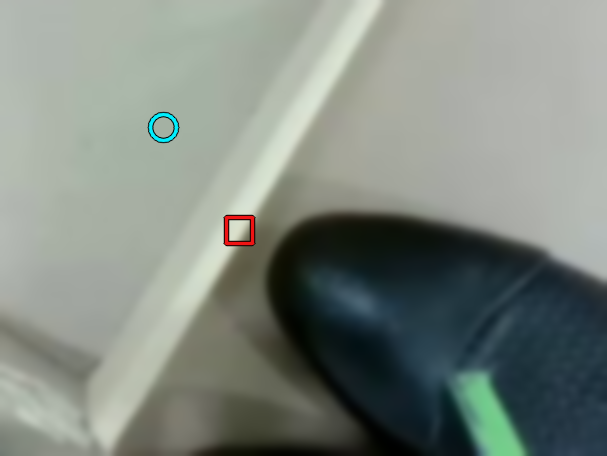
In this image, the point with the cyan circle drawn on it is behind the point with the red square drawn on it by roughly 121 millimeters.
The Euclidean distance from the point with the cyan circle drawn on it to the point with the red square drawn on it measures 130 millimeters.
